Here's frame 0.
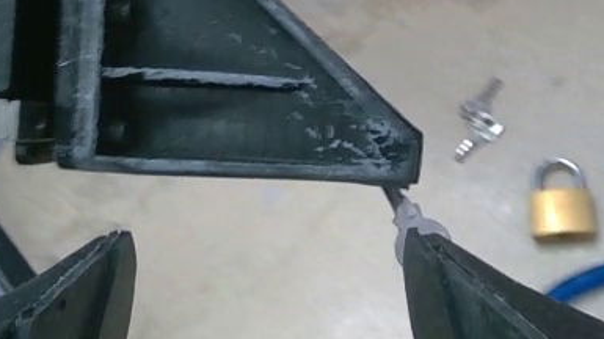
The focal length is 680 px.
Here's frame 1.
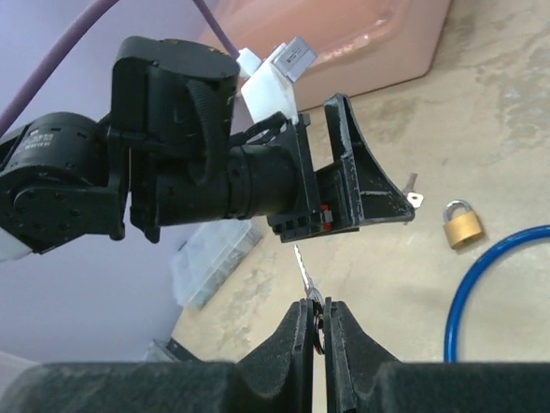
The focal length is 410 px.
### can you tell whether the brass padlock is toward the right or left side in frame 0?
right

